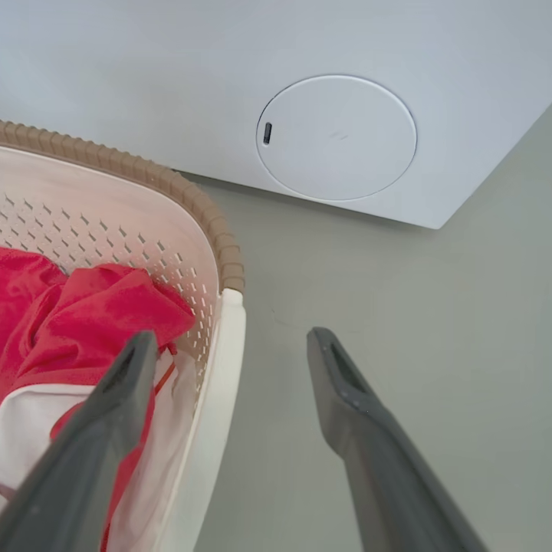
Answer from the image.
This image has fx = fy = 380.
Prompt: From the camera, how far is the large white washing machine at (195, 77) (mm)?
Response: 227

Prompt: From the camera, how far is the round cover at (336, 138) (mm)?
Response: 240

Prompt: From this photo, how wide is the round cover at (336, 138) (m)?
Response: 0.098

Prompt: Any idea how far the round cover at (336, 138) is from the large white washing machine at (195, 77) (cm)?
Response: 9.5

